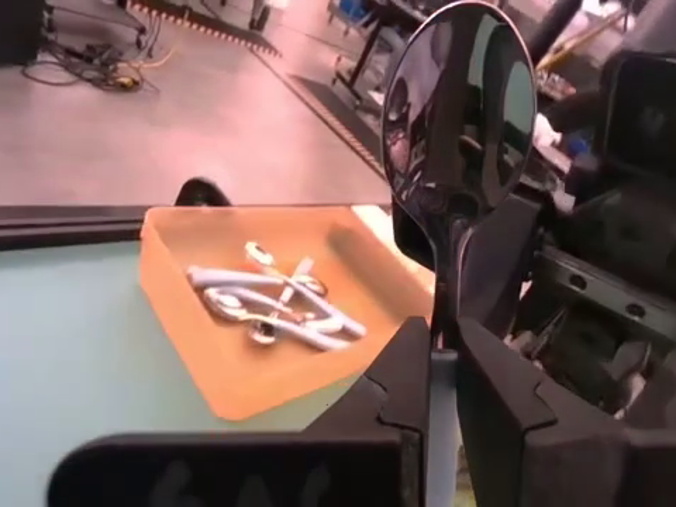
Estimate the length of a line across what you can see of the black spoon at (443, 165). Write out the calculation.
Physical size ~ 3.1 cm
Endpoints: (383, 140), (509, 193)
Size in the image = sqrt((509 - 383)**2 + (193 - 140)**2) = 137 px
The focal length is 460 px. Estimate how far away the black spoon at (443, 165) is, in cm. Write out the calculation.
Depth = focal length * physical size / size in the image = 460 * 3.1 / 137 = 10.4 cm
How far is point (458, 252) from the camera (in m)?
0.10
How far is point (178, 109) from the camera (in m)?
2.55
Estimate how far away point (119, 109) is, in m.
2.23
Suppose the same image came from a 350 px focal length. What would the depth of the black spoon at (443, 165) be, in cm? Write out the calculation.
Depth = focal length * physical size / size in the image = 350 * 3.1 / 137 = 7.9 cm
